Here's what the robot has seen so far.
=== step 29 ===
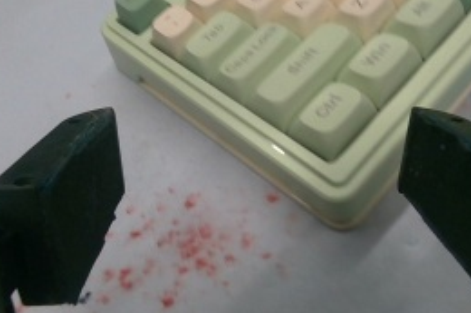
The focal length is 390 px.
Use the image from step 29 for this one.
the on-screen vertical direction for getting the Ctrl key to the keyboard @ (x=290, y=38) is up
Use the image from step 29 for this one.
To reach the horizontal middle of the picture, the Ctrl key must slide left.
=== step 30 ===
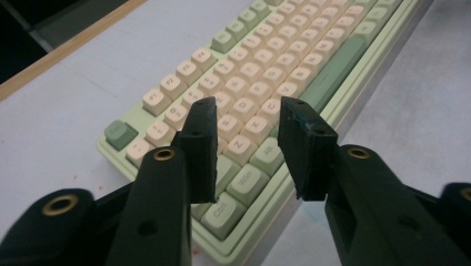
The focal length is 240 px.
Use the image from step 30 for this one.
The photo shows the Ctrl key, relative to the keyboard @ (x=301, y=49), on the left.
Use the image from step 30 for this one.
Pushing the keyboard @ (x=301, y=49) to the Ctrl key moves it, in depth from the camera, closer
